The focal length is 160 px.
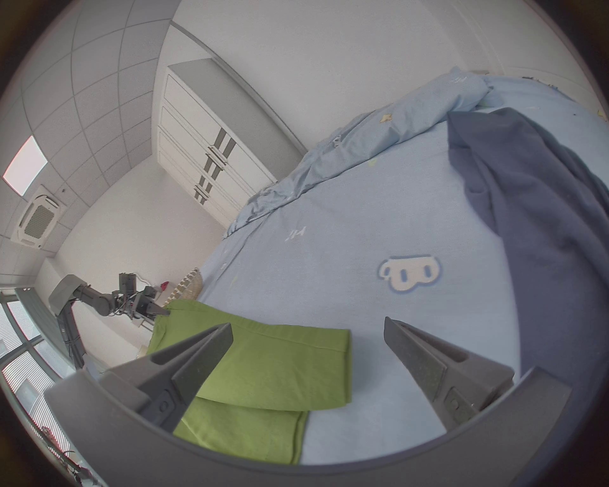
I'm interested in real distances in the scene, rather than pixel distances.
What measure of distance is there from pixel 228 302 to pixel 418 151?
461mm

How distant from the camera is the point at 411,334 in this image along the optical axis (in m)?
0.063

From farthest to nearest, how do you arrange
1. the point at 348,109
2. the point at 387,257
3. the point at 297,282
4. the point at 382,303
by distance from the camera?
1. the point at 348,109
2. the point at 297,282
3. the point at 387,257
4. the point at 382,303

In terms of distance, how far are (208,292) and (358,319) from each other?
49.6cm

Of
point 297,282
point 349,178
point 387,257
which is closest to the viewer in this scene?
point 387,257

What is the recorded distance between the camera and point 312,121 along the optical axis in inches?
48.90

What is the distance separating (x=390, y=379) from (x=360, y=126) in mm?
559

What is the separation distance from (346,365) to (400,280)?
7.6 cm

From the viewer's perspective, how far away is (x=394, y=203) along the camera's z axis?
18.7cm

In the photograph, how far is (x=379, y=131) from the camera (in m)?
0.321

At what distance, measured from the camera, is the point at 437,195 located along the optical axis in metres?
0.143

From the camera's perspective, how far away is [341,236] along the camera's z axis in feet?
0.703

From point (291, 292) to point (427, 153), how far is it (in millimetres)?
300

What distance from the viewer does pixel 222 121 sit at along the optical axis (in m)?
1.011

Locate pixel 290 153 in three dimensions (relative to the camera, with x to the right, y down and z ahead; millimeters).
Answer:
(-125, -847, 1426)

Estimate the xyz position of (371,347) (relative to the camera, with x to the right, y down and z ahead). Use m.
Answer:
(0.047, 0.072, 0.097)

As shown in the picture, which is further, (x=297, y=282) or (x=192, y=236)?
(x=192, y=236)

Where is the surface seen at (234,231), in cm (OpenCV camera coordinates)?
(-47.4, -8.4, 108.7)

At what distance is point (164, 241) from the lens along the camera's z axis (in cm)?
258.0

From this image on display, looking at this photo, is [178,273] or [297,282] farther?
[178,273]

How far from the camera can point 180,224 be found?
9.076ft

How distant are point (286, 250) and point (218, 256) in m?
0.678

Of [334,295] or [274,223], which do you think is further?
[274,223]
